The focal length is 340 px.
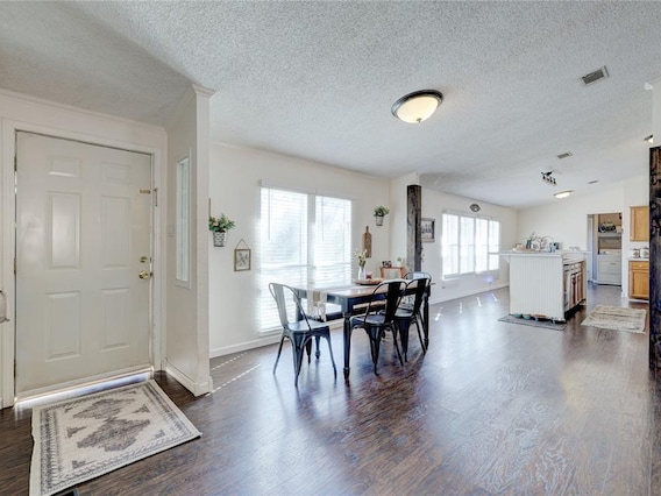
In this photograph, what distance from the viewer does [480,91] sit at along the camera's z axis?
3.22m

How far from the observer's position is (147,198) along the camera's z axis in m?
3.25

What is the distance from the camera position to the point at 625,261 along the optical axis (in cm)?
752

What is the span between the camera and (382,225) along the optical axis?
559cm

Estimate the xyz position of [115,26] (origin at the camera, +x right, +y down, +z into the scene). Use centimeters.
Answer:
(-128, -132, 202)

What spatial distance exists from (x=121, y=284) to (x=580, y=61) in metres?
4.54

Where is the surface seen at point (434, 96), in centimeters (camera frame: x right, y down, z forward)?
(94, -137, 303)

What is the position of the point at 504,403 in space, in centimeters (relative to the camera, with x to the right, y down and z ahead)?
(132, 117, 253)

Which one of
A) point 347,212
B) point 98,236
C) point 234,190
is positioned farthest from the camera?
point 347,212

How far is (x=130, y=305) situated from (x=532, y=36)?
4.05m

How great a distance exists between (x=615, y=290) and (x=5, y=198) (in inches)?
451

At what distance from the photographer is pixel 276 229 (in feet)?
13.7

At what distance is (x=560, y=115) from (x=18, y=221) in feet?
18.0

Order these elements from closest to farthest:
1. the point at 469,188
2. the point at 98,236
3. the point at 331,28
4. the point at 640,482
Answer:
the point at 640,482 → the point at 331,28 → the point at 98,236 → the point at 469,188

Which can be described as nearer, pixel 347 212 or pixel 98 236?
pixel 98 236

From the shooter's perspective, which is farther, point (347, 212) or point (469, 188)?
point (469, 188)

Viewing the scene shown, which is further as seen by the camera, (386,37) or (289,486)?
(386,37)

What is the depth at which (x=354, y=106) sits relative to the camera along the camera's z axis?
327cm

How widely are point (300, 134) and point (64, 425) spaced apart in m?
3.18

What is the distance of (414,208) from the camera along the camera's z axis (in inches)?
213

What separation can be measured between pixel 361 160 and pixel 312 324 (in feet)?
8.27

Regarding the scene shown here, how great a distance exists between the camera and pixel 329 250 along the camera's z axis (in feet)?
15.8

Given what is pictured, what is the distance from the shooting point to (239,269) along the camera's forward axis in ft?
12.6
